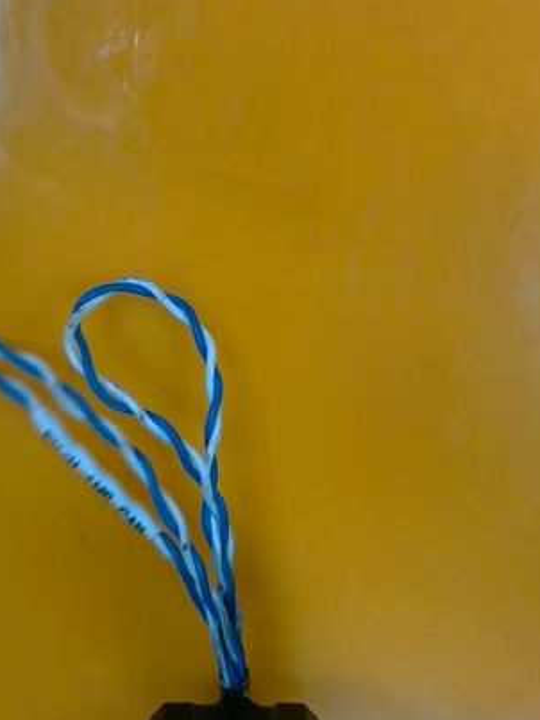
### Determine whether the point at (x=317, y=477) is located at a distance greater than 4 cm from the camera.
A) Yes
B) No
A)

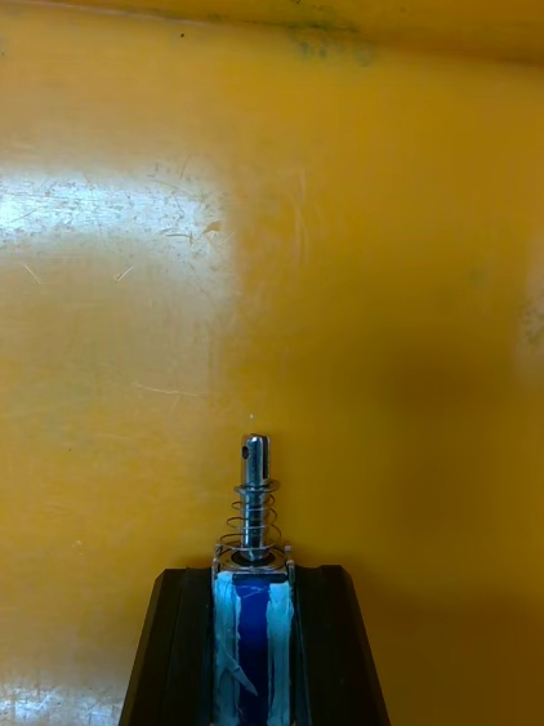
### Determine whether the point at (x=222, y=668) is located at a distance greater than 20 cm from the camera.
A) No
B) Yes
A)

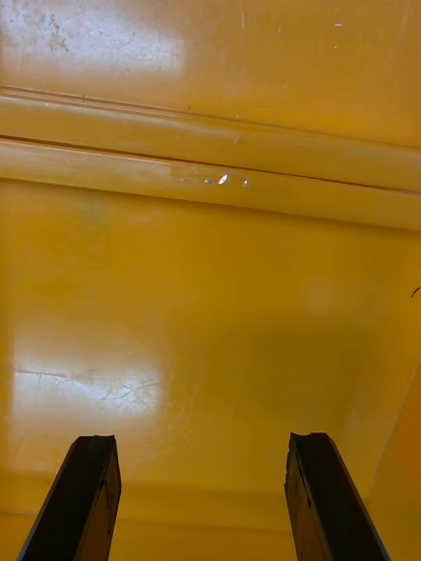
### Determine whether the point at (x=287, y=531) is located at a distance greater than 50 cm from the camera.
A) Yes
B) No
B)

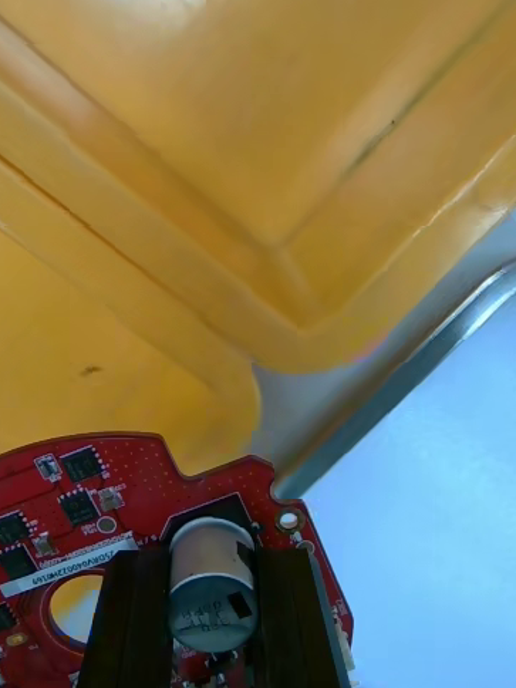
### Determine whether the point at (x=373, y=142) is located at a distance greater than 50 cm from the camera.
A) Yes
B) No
B)

